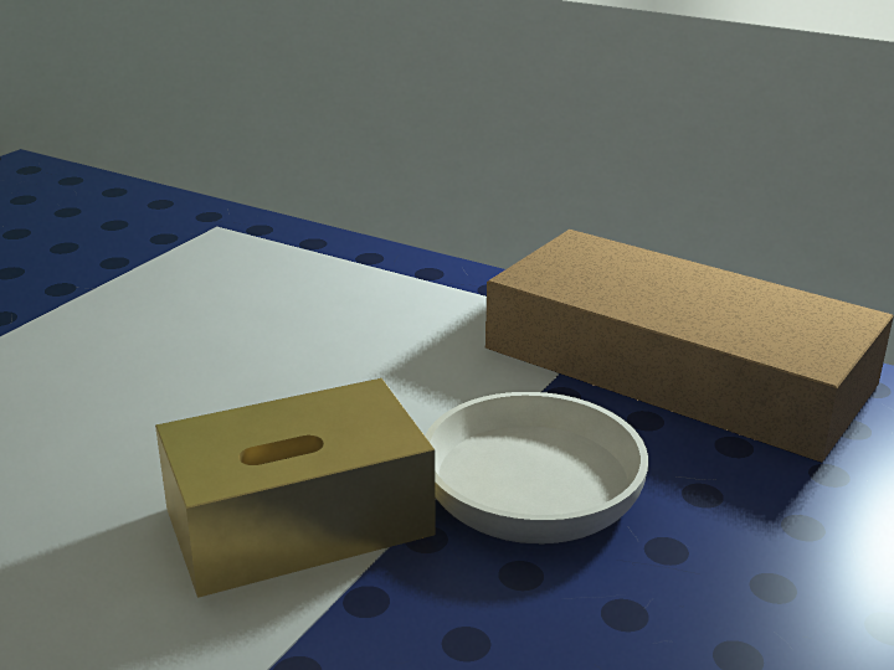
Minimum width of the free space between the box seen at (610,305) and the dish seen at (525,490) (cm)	4.6 centimeters
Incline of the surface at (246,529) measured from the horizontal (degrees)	90 deg
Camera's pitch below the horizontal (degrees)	28 deg
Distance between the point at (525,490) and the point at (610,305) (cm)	12.8 centimeters
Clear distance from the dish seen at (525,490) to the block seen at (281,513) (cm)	0.4 centimeters
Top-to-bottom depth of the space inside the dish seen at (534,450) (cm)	1.5 centimeters
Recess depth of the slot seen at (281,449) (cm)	1.0 centimeters
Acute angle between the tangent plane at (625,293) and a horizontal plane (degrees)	0 deg
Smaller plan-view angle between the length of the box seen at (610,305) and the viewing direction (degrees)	55 deg
